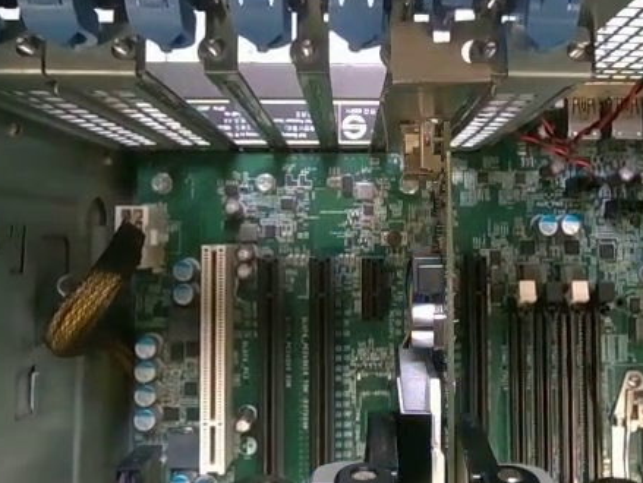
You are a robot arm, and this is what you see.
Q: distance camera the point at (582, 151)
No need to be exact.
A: approx. 228 millimetres
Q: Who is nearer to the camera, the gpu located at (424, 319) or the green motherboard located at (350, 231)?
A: the gpu
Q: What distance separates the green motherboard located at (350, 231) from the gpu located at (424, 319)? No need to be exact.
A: approx. 103 millimetres
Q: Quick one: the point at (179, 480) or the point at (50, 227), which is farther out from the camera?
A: the point at (179, 480)
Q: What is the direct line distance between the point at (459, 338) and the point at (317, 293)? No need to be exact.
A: approx. 60 millimetres
